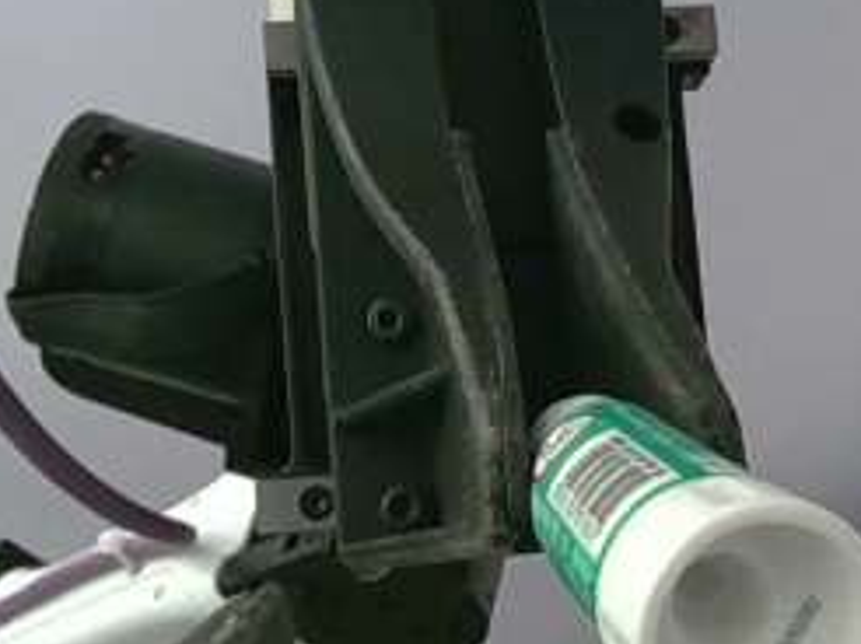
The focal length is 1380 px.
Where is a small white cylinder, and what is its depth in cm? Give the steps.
Location: (736, 600)
Edge pixels: (604, 633), (813, 505)
Apparent size = sqrt((813 - 604)**2 + (633 - 505)**2) = 245 px
Actual size ~ 1.8 cm
Depth = focal length * actual size / apparent size = 1380 * 1.8 / 245 = 10.1 cm
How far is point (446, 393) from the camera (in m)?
0.207
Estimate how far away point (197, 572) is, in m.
0.406
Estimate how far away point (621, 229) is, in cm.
18.6
